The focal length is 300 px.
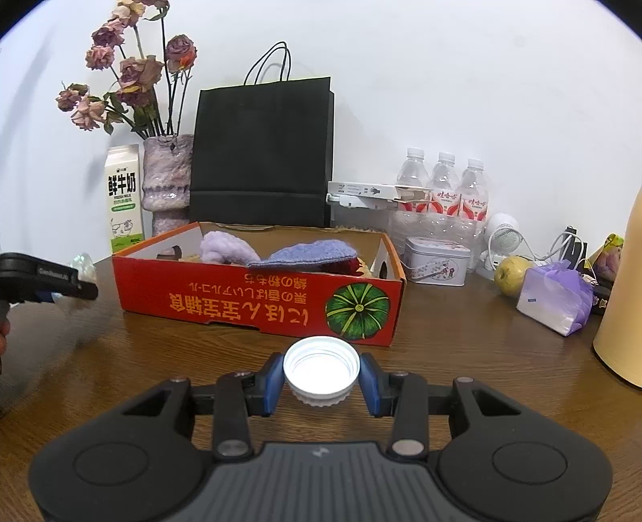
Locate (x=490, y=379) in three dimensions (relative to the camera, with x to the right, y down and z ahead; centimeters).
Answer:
(15.5, 8.2, 23.5)

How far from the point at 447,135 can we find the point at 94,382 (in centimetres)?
65.7

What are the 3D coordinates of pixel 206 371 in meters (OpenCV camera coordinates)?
(-0.096, 0.068, 0.231)

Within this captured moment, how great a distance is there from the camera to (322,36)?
445 mm

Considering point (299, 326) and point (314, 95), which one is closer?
point (299, 326)

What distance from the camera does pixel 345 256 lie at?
0.824 ft

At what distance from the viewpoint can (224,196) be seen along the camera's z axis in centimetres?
48.3

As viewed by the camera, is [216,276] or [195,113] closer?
[216,276]

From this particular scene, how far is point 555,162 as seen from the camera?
462mm

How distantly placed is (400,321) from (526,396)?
0.169 m

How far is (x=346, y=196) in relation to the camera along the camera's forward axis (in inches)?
17.97

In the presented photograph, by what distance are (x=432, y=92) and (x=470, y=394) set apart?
59.6 centimetres

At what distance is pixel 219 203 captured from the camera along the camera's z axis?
488 millimetres

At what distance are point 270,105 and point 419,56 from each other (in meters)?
0.321

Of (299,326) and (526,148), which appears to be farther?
(526,148)

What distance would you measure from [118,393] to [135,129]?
0.510 metres

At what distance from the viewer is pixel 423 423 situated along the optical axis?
6.6 cm

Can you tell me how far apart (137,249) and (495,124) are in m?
0.670

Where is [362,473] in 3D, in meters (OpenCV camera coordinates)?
(0.008, 0.035, 0.049)

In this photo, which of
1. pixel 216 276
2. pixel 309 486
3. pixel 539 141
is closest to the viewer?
pixel 309 486

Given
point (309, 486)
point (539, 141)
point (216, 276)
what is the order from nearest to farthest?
point (309, 486) → point (216, 276) → point (539, 141)

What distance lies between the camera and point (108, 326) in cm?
27.5

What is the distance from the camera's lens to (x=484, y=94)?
44.4 cm
